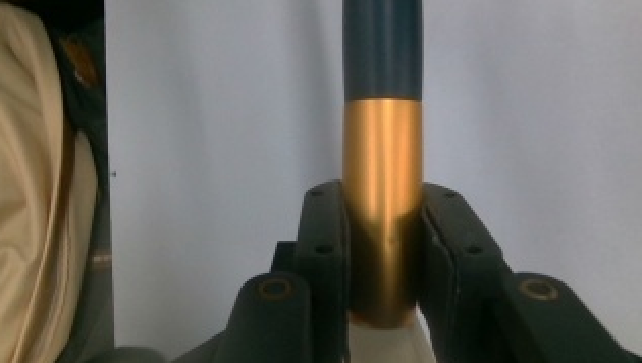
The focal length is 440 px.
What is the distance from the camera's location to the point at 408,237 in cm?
7.8

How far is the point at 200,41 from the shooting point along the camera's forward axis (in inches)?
7.89

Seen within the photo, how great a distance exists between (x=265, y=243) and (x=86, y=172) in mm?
172

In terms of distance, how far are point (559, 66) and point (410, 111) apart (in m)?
0.138

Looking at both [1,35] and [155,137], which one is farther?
[1,35]

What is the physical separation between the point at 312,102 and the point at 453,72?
0.198 ft

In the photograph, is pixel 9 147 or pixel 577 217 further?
pixel 9 147

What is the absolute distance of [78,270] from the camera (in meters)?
0.265

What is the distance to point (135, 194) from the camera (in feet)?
0.623

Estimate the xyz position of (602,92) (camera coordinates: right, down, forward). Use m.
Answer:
(0.115, -0.036, 0.176)

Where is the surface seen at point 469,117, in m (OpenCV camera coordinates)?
(0.061, -0.026, 0.180)

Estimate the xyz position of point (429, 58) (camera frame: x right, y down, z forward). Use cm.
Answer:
(4.6, -5.2, 18.7)

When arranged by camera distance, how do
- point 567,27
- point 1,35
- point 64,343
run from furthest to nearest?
point 1,35 > point 64,343 > point 567,27

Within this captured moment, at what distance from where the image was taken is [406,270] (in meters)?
0.078

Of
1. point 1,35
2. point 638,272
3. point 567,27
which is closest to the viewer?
point 638,272

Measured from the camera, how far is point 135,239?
7.34 inches

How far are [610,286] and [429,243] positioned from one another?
0.425 feet

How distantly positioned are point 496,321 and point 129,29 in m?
0.203

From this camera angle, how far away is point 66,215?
0.270m

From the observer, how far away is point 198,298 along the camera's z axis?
17.9cm

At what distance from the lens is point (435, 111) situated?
0.182 m

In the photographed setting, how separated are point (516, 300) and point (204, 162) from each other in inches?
6.03
